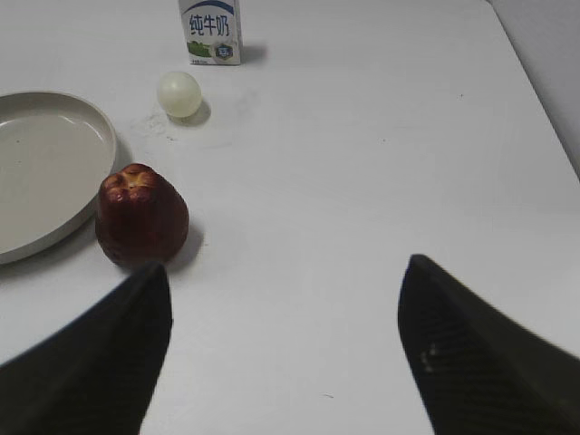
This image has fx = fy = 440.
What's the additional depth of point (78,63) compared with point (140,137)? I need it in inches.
Just about 3.6 inches.

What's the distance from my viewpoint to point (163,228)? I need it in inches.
Roughly 14.2 inches.

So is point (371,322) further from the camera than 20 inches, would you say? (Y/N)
N

